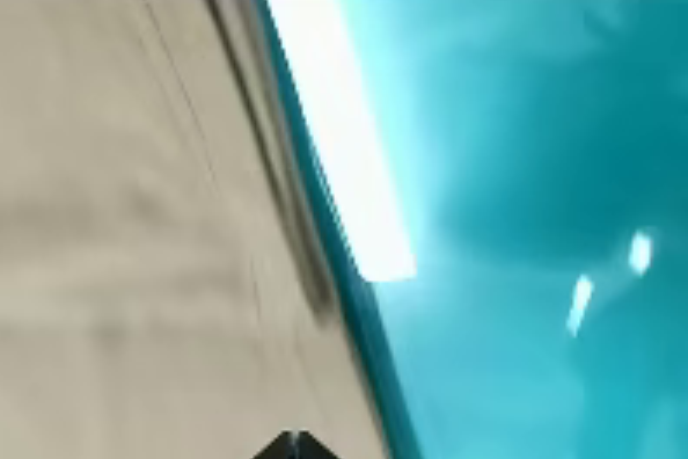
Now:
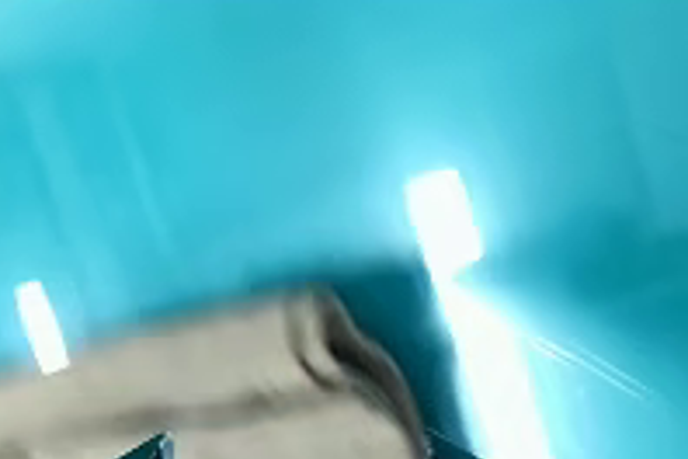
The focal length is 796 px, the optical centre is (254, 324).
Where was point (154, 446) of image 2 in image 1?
on the gripper
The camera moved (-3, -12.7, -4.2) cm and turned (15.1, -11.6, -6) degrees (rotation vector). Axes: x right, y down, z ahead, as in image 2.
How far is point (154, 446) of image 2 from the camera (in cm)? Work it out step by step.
Match in image 1: it moves with the camera, so can't triangulate
Estimated depth ≈ 15.7 cm
